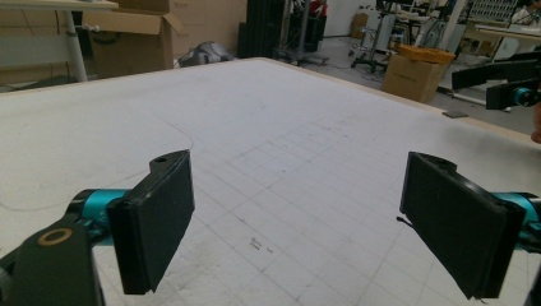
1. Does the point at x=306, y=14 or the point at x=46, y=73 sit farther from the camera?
the point at x=306, y=14
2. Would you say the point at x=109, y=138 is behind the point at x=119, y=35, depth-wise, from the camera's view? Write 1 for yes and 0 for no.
0
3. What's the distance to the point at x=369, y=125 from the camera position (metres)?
0.35m
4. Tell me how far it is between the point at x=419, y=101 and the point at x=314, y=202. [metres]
2.70m
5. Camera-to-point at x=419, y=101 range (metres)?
2.51m
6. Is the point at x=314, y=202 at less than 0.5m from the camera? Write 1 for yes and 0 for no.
1
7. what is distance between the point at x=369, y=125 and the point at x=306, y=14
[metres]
3.48m
